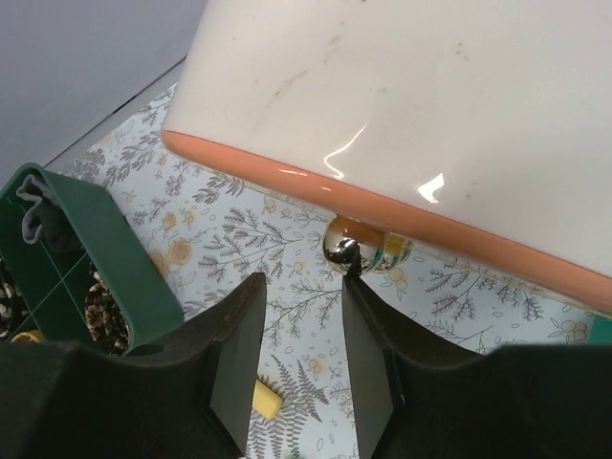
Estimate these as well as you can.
Prompt: Which is closer to where the photo was taken from, the point at 231,33 or the point at 132,135?
Response: The point at 231,33, by the look of it.

Prompt: Tell me the distance from the viewpoint to the point at 113,244.
Response: About 38.6 centimeters.

Prompt: Depth to the point at 266,83, please.
Response: Its depth is about 10.0 centimeters.

Prompt: What's the z-distance of the point at 475,234 from the camera?
Response: I'd estimate 8.8 centimeters.

Prompt: What is the distance between the camera and the point at 485,21?
Response: Depth: 8.8 centimeters.

Prompt: how far away is the point at 380,72 from the camera in this shot
Response: 9.1 centimeters.

